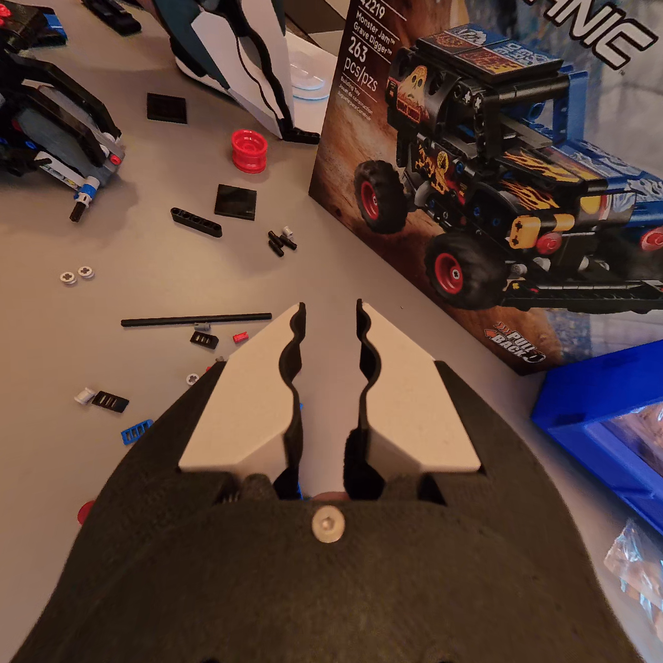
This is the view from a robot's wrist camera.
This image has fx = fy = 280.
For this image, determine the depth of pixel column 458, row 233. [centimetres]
Around 19.9 centimeters.
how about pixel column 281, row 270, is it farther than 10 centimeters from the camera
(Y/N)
Y
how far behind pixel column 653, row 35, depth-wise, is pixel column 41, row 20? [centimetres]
4.3 centimeters.
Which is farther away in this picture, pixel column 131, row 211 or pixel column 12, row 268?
Pixel column 131, row 211 sits farther back.
